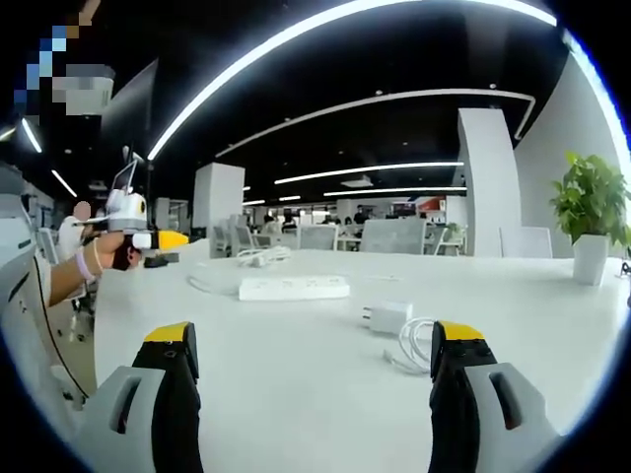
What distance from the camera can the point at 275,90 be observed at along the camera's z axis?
2363mm

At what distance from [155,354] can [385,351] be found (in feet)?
0.683

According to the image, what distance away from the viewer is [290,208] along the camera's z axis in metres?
5.243

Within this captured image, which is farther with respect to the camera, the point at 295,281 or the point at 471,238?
the point at 471,238

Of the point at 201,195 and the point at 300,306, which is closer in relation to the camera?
the point at 300,306

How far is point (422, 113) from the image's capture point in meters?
2.532

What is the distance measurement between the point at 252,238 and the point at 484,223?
11.546ft

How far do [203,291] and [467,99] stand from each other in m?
3.419

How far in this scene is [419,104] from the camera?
2346mm

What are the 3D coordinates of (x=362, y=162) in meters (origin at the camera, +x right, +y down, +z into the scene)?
(1.076, -1.678, 4.453)

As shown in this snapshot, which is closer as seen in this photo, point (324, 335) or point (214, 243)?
point (324, 335)

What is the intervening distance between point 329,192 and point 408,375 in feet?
16.490

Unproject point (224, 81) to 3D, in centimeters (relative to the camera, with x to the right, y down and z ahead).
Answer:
(-103.2, -176.5, 172.7)

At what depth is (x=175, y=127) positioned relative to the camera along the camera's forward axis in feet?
8.276

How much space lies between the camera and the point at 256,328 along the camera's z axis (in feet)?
0.810

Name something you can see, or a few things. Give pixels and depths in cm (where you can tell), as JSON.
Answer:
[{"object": "white charger", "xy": [385, 316], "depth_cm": 23.1}, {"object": "plant", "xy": [591, 223]}, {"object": "coiled white cable", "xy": [414, 345]}, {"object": "power strip", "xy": [295, 287], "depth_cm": 37.8}]

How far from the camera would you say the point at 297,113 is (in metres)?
2.926

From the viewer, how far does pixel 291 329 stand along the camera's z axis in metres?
0.251
